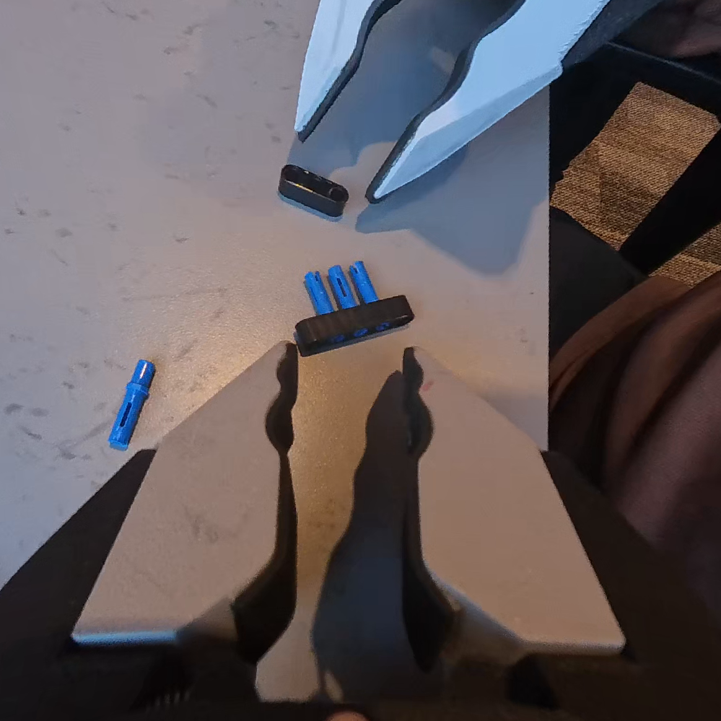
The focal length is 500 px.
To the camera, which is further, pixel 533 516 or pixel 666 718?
pixel 533 516

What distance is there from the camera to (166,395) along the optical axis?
0.141m

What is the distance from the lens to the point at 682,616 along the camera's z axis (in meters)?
0.064

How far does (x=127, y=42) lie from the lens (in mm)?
176

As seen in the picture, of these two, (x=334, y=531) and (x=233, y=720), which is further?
(x=334, y=531)

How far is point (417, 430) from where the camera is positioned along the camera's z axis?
10.7 cm

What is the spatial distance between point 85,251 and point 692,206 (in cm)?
41.8

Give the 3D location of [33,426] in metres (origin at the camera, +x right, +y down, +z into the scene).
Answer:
(-0.086, 0.018, 0.129)

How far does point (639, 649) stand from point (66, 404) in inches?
5.41

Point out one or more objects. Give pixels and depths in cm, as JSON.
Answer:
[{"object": "pale counter", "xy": [15, 125], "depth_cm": 15.5}, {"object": "loose blue pin", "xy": [131, 404], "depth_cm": 13.3}]

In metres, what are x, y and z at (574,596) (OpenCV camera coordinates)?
(0.029, 0.033, 0.067)

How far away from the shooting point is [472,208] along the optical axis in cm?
19.6

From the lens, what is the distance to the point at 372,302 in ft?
0.536

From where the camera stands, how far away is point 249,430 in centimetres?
9.7

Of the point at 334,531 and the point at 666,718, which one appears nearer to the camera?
the point at 666,718

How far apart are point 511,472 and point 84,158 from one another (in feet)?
0.510

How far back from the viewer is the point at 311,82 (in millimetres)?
155

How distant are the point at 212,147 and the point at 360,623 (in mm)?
158
